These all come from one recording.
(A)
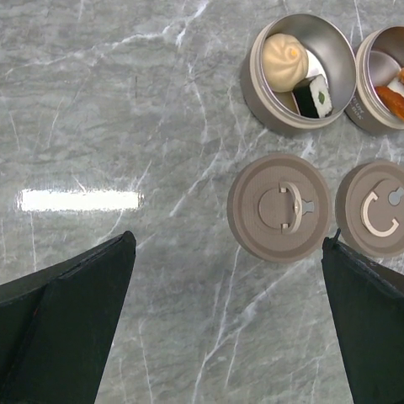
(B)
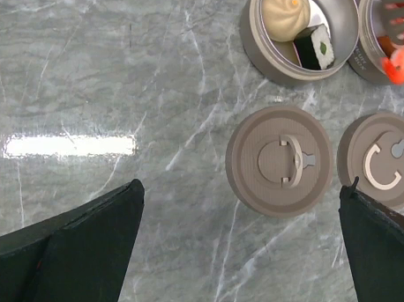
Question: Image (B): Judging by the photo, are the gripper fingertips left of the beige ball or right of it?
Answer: left

